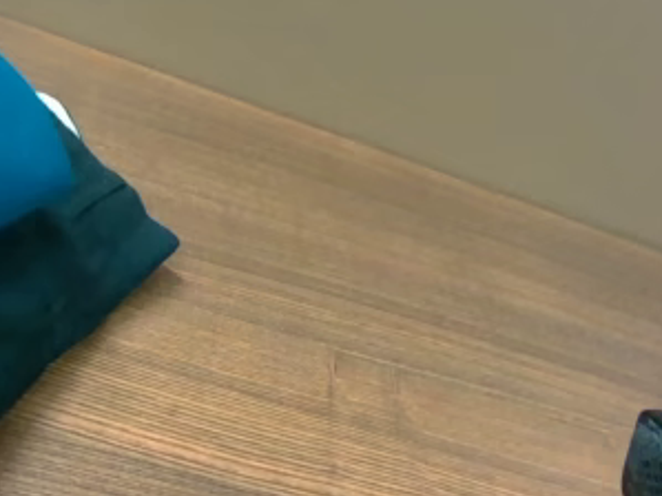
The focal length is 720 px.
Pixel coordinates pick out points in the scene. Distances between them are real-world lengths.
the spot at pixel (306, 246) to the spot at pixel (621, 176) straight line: 33 cm
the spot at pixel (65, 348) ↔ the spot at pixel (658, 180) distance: 54 cm
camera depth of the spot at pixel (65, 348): 30 cm
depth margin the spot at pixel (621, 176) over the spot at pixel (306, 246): 19 cm
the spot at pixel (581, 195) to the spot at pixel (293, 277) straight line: 34 cm
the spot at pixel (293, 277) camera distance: 43 cm
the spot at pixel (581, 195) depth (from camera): 66 cm
